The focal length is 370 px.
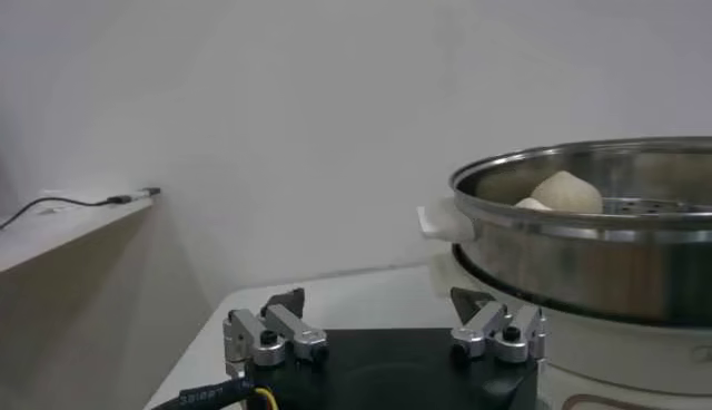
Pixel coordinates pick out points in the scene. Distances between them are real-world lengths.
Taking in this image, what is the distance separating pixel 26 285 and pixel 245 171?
0.518 m

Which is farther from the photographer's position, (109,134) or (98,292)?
(98,292)

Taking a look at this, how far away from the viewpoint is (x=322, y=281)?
68.9 cm

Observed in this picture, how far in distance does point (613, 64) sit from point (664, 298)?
0.533 metres

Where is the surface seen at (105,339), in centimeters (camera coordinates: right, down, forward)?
(-53.2, 27.3, 75.7)

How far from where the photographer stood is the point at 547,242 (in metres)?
0.249

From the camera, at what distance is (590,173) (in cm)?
44.1

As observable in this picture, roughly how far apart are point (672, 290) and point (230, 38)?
65.0 cm

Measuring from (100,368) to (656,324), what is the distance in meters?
0.961

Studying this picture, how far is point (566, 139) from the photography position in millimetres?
636

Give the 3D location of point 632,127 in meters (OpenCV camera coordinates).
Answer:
(0.474, -0.140, 0.627)

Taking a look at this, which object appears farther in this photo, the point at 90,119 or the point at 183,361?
the point at 90,119

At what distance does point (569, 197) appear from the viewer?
0.396 metres

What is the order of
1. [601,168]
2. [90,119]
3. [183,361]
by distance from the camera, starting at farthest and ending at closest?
[90,119], [183,361], [601,168]

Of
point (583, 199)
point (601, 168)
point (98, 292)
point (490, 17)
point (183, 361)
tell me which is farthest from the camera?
point (98, 292)

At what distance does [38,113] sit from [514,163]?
79.4cm

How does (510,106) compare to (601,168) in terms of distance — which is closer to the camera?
(601,168)

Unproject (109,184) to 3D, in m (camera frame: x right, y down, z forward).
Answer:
(-0.465, -0.045, 0.674)

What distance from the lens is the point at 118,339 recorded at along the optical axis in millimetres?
756

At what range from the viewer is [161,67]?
0.619 metres

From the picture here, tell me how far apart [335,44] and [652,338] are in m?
0.562

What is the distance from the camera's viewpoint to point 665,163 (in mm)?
405

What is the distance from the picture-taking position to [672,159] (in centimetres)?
40.1
